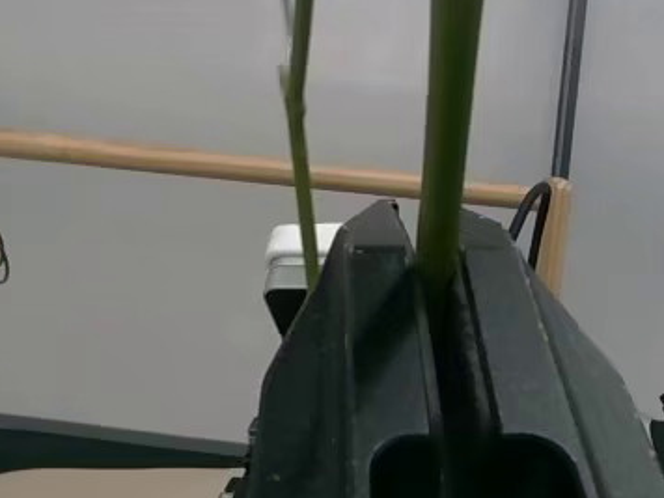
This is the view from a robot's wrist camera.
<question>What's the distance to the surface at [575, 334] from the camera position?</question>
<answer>7.0 cm</answer>
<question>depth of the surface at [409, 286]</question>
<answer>7.3 cm</answer>
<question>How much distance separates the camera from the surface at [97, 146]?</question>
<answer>67.4 cm</answer>
